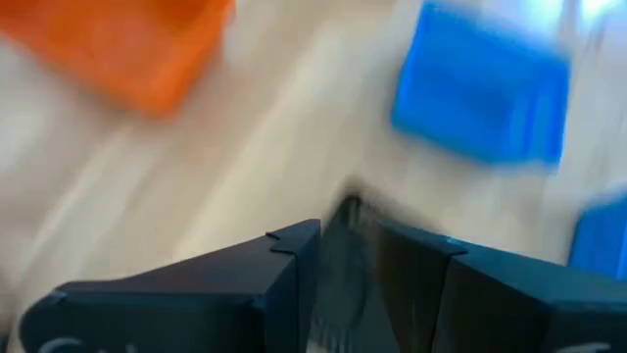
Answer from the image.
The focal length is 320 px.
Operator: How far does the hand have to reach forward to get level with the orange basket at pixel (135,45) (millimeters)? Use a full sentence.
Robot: Measured along the approach axis, the fingertips are short of the orange basket at pixel (135,45) by 195 mm.
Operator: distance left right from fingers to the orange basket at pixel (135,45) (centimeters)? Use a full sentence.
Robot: The horizontal offset in the image from the tool tip to the orange basket at pixel (135,45) is 16.5 cm left.
